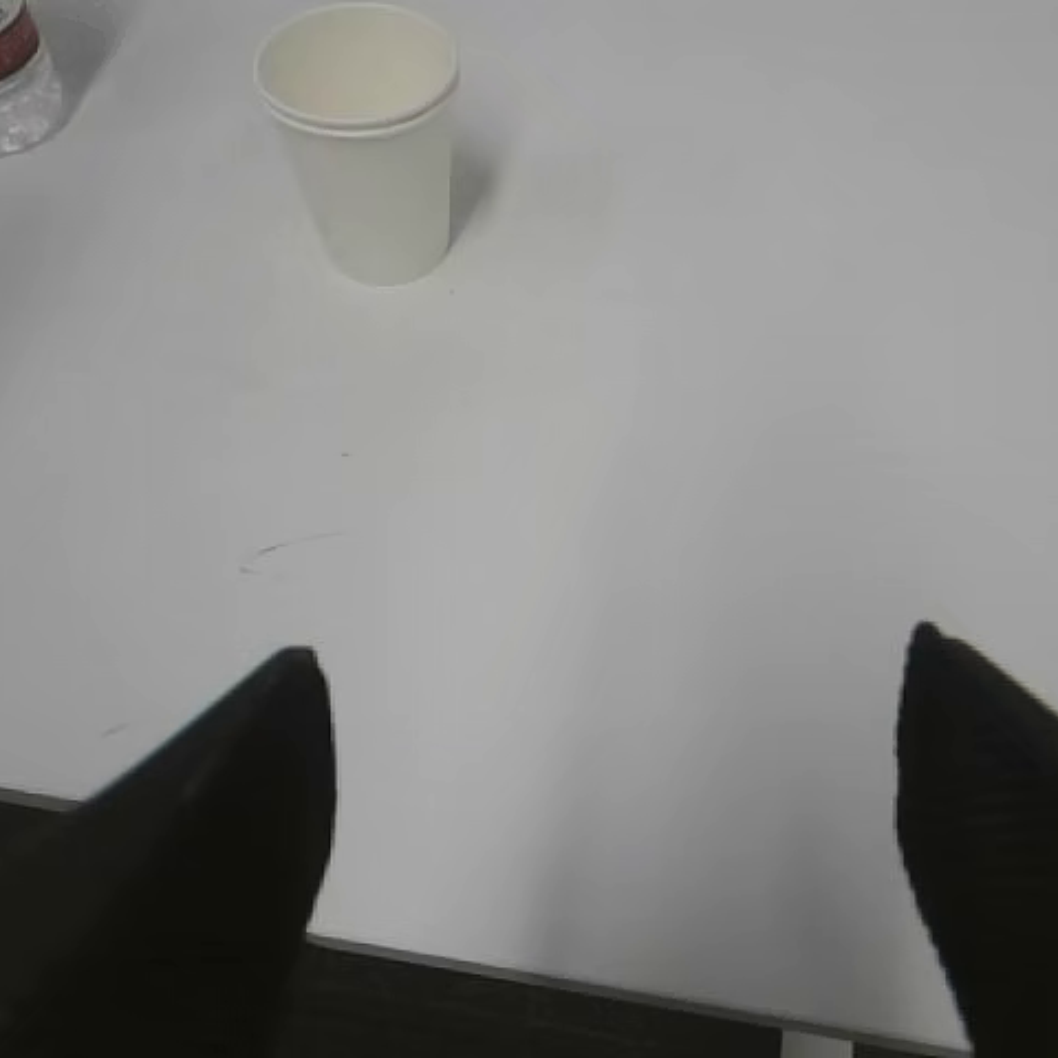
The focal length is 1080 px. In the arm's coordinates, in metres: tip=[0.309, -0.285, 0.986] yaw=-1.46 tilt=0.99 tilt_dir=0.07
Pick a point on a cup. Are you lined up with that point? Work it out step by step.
Cup: pixel (355, 78)
Where the gripper would land if lowered vertically: (559, 1012)
Gap right in the picture ≈ -0.085 m
Gap up in the picture ≈ 0.320 m
Picture right, in the arm's axes = (cos(yaw), sin(yaw)) = (cos(-1.46), sin(-1.46)) = (0.111, -0.994)
Picture up, in the arm's axes = (-sin(yaw), cos(yaw)) = (0.994, 0.111)
Move = gap right · picture right + gap up · picture up = -0.085 · (0.111, -0.994) + 0.320 · (0.994, 0.111) = (0.309, 0.120) m
Target = tip + move = (0.309, -0.285) + (0.309, 0.120) = (0.618, -0.165) m
Distance to move = √(0.309² + 0.120²) = 0.331 m
Lined up (within 0.02 m)? 0.331 ≥ 0.02, so no
